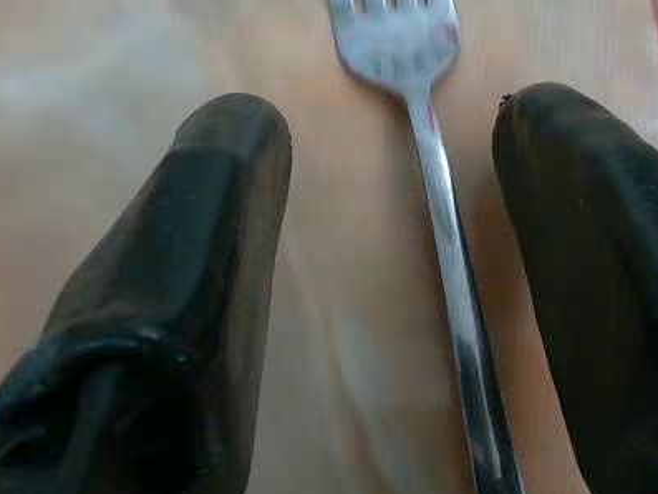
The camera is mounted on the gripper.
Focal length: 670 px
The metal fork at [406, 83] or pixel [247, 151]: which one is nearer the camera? pixel [247, 151]
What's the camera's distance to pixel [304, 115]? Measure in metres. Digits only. 0.12
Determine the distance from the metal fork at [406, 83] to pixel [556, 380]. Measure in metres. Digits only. 0.06
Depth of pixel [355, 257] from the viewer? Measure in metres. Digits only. 0.10
